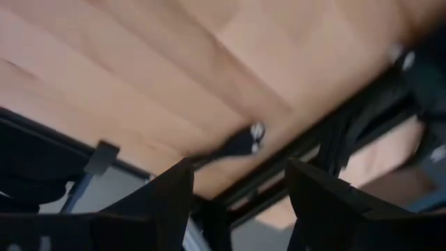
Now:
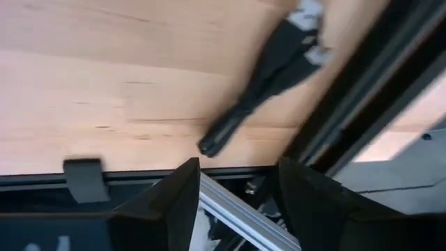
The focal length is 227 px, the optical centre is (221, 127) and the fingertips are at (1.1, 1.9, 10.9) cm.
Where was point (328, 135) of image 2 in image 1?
[249, 191]
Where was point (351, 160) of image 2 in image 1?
[254, 216]
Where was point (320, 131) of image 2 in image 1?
[245, 186]
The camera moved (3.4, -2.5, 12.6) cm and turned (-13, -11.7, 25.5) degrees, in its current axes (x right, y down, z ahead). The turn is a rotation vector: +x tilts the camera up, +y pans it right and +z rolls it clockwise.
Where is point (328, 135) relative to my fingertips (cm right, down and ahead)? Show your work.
Same point in image 1: (249, 191)
Lens distortion: small
Corrected for the turn = (249, 191) rotated by (13, 11.7, -25.5) degrees = (310, 112)
Parallax in y = 112 - 135 = -23 px
Pixels from centre = 112 - 127 = -15 px
Depth = (focal length × move down - pixels from centre × move ahead) / parallax = (227 × (-2.5) - (-15) × 12.6) / (-23) = (-567.5 - (-189)) / (-23) = -378.5 / (-23) = 16.5 cm
Right of the camera = (x - centre x) × depth / focal length = (328 - 221) × 16.5 / 227 = 7.8 cm
Down from the camera = (y - centre y) × depth / focal length = (135 - 127) × 16.5 / 227 = 0.6 cm
From the fingertips = (right, down, depth) - fingertips = (7.8, 0.6, 16.5) - (1.1, 1.9, 10.9) = (6.7, -1.3, 5.6) cm
Between the fingers? no
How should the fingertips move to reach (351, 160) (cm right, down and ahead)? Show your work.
Same point in image 1: (254, 216)
Lens distortion: small
Corrected for the turn = (254, 216) rotated by (13, 11.7, -25.5) degrees = (324, 133)
Parallax in x = 324 - 351 = -27 px
Pixels from centre = 324 - 221 = 103 px
Depth = (focal length × move right - pixels from centre × move ahead) / parallax = (227 × 3.4 - 103 × 12.6) / (-27) = (771.8 - 1297.8) / (-27) = -526 / (-27) = 19.5 cm
Right of the camera ≈ 11.3 cm
Down from the camera ≈ 2.9 cm
From the fingertips = (right, down, depth) - fingertips = (11.3, 2.9, 19.5) - (1.1, 1.9, 10.9) = (10.2, 1.0, 8.6) cm
Between the fingers? no
